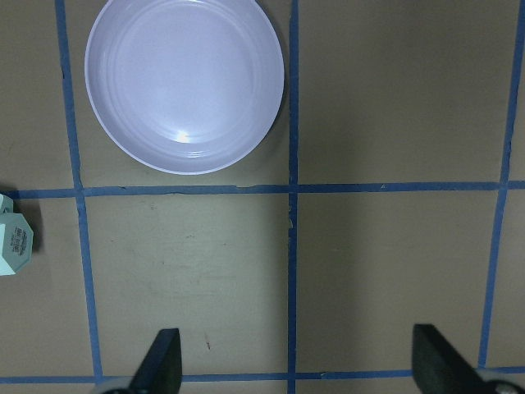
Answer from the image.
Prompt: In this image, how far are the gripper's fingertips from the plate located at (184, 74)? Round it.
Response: 0.32 m

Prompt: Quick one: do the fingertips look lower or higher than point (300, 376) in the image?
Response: higher

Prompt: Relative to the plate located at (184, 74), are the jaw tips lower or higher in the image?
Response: lower

